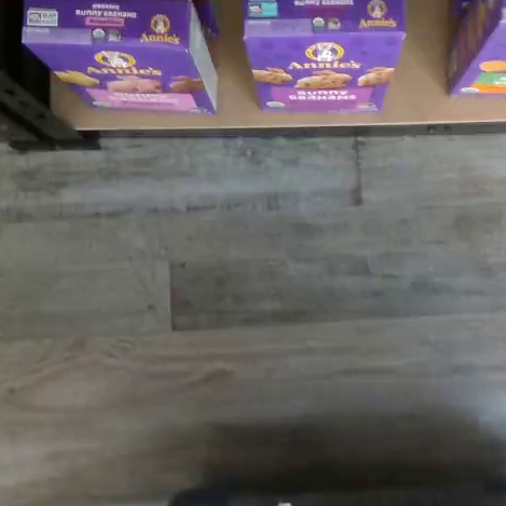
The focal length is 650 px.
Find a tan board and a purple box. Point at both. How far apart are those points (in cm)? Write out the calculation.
Tan board: at (418, 100), depth ~ 76.1 cm
Purple box: at (322, 48), depth ~ 57.5 cm
Offset across the image ~ 10.9 cm
Depth offset = 76.1 - 57.5 = 18.6 cm
Distance = sqrt(offset across the image**2 + depth offset**2) = sqrt(10.9**2 + 18.6**2) = 21.6 cm
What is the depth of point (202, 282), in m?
0.80
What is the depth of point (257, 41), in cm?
56.0
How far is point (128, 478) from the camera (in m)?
0.77
